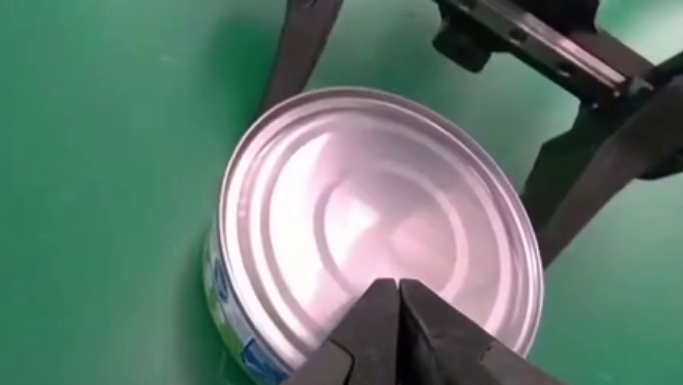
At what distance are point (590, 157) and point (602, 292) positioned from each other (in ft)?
0.19

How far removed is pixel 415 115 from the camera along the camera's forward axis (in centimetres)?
12.3

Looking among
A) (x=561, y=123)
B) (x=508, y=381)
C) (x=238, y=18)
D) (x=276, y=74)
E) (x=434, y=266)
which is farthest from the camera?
(x=561, y=123)

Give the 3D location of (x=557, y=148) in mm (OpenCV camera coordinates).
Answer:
(74, -15, 165)

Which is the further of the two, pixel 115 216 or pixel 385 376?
pixel 115 216

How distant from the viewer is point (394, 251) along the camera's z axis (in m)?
0.11

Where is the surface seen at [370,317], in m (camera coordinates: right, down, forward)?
(0.005, 0.021, 0.081)

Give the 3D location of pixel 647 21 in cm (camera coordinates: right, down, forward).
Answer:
(18.4, -10.2, 29.1)

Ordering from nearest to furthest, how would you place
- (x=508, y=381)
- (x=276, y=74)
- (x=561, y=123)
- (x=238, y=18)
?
(x=508, y=381), (x=276, y=74), (x=238, y=18), (x=561, y=123)

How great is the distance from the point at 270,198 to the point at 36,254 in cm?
5.7

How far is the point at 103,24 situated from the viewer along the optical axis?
0.481ft

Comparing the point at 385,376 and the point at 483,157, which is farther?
the point at 483,157

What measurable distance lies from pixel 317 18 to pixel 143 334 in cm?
9.0

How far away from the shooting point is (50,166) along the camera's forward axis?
0.12 metres

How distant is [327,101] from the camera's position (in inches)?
4.65

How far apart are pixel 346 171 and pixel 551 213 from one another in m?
0.07

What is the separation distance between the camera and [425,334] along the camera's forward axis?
7.5cm

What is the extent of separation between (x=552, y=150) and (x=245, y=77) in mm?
106

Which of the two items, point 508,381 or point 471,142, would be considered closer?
point 508,381

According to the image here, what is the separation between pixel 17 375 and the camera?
0.10m

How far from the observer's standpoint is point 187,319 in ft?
0.38

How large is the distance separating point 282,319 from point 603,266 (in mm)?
136

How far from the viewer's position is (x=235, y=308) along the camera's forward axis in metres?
0.09
